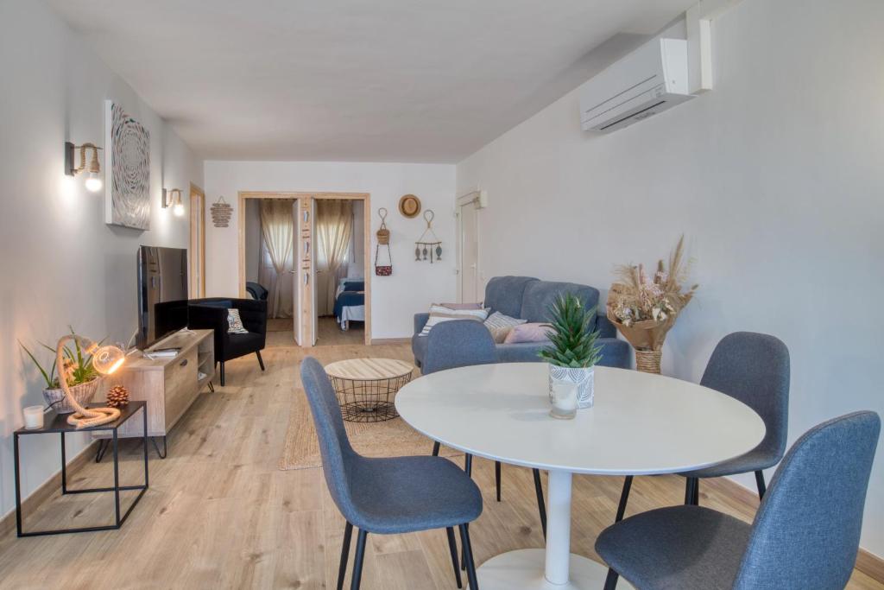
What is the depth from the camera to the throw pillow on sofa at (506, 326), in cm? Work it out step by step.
Edge pixels: (496, 343), (523, 319)
True size across the line of sight ≈ 28.0 cm
Size in the image = √((523 - 496)² + (343 - 319)²) = 36 px
Focal length ≈ 550 px
Distance from the camera = focal length · true size / size in the image = 550 · 28.0 / 36 = 427.8 cm
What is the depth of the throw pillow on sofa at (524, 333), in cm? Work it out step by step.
Edge pixels: (507, 334), (550, 331)
True size across the line of sight ≈ 26.8 cm
Size in the image = √((550 - 507)² + (334 - 331)²) = 43 px
Distance from the camera = focal length · true size / size in the image = 550 · 26.8 / 43 = 342.8 cm
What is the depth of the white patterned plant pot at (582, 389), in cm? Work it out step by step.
Edge pixels: (549, 386), (594, 386)
True size across the line of sight ≈ 12.5 cm
Size in the image = 594 - 549 = 45 px
Distance from the camera = focal length · true size / size in the image = 550 · 12.5 / 45 = 152.8 cm
